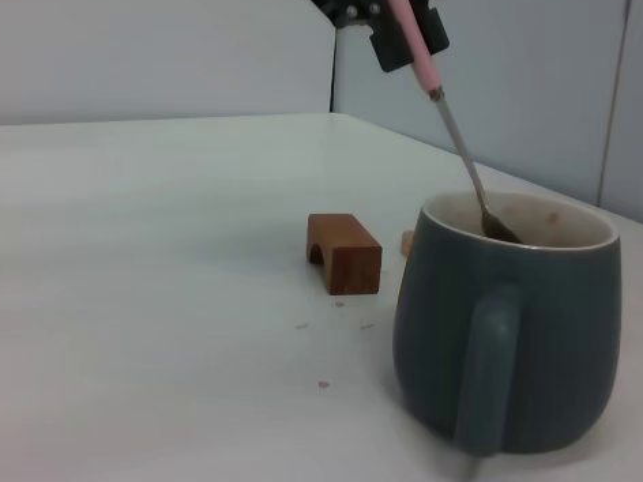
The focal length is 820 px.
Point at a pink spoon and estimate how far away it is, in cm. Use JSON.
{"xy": [427, 74], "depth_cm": 36.5}
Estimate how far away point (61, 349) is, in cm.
39.3
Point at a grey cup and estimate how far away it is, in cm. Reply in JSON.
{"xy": [508, 346], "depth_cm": 29.2}
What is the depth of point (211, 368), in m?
0.383
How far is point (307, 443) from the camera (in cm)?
33.0
